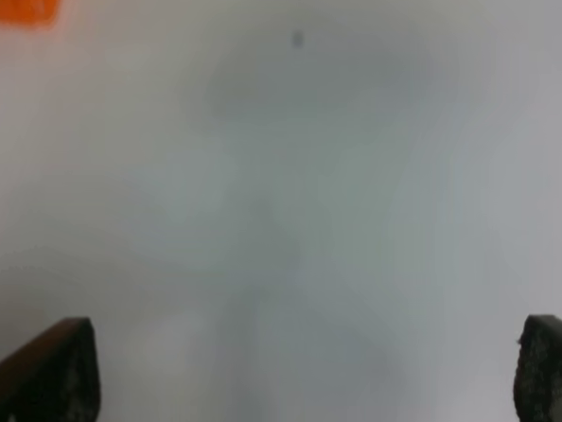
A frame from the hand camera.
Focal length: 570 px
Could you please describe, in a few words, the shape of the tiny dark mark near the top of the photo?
A small, roughly round dot
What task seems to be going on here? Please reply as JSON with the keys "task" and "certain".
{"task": "unclear; the gripper is over a pale, mostly empty surface", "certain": false}
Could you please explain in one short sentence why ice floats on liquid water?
Ice floats because it is less dense than liquid water.
Given the spot at (x=376, y=401) and the spot at (x=435, y=47), return the one farther from the camera.
the spot at (x=435, y=47)
What distance separates the spot at (x=23, y=0) from the camera? Roughly is fine.
around 38 centimeters
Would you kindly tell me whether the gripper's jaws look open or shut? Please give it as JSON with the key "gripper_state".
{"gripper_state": "open"}
How far away does the spot at (x=365, y=404) sit from the point where this was shot? Roughly is fine.
around 32 centimeters
What's the range from the camera to the bare white table at (x=297, y=219)? Roughly is fine.
around 35 centimeters
